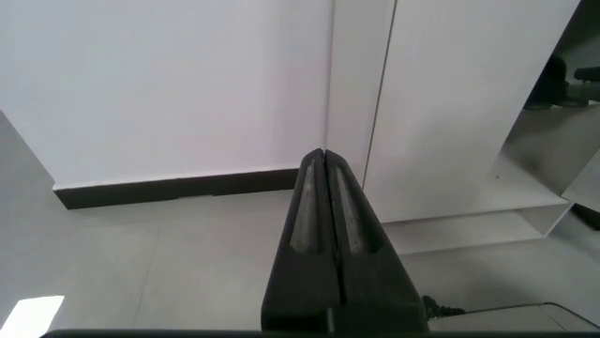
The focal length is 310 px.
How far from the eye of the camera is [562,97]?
439 mm

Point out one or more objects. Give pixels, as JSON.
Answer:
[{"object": "cabinet", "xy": [450, 95]}]
